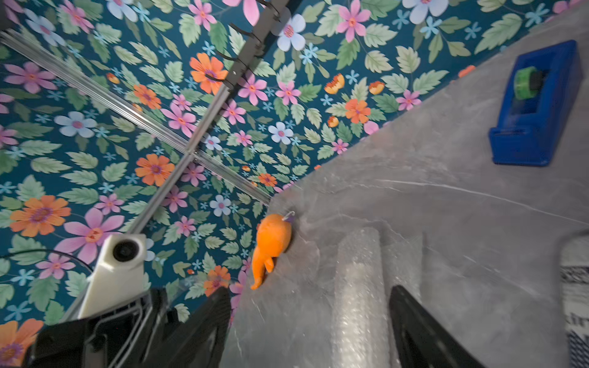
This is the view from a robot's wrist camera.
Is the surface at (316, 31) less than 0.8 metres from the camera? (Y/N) Y
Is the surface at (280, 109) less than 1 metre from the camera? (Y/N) Y
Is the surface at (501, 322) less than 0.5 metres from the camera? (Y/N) Y
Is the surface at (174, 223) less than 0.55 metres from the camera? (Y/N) N
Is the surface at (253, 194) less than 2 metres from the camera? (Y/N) Y
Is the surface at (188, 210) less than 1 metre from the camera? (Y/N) Y
